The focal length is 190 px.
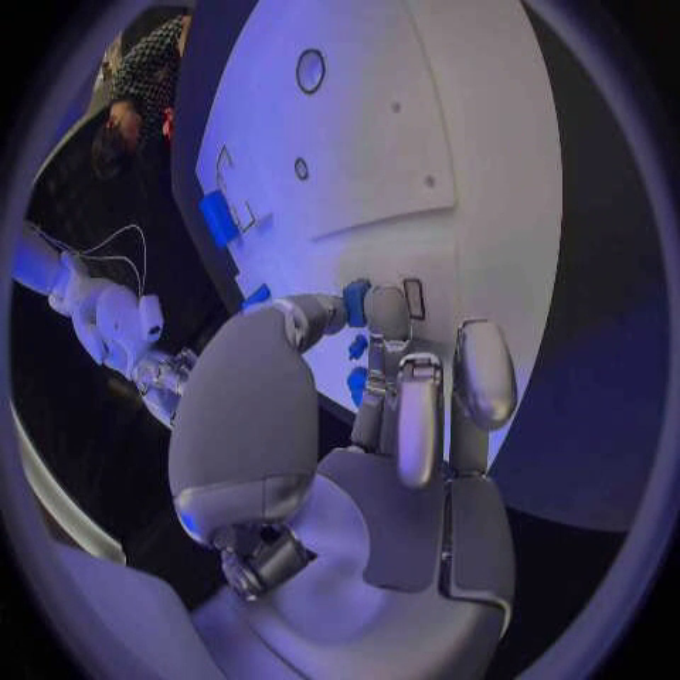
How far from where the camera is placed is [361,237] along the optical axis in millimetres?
118

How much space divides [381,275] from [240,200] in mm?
149

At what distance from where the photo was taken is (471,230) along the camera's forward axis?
77 millimetres

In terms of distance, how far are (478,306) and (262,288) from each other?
0.724ft

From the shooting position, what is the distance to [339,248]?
13.5 centimetres

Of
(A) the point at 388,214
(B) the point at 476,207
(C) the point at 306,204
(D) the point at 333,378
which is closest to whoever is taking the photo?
(B) the point at 476,207

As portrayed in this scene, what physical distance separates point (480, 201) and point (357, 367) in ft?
0.564

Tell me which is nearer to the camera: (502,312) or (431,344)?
(502,312)

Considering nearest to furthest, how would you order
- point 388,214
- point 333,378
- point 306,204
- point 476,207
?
point 476,207
point 388,214
point 306,204
point 333,378

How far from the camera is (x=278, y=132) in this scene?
10.4cm

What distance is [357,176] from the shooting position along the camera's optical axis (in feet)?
0.303

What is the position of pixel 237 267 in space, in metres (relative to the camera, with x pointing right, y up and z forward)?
(-0.177, 0.099, 0.286)

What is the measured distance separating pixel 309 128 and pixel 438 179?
3.21 inches

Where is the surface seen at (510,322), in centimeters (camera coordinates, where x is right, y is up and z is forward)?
(9.5, 0.8, 8.4)

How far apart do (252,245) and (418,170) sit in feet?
0.686

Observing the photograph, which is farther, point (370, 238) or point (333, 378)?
point (333, 378)

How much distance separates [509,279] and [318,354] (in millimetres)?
226

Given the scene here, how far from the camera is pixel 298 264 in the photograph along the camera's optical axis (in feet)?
0.578

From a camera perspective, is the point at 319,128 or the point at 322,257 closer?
the point at 319,128

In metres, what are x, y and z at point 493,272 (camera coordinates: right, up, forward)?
(0.078, 0.028, 0.079)

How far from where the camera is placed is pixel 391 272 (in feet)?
0.382

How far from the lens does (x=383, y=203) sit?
3.63 inches

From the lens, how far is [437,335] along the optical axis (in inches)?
4.59
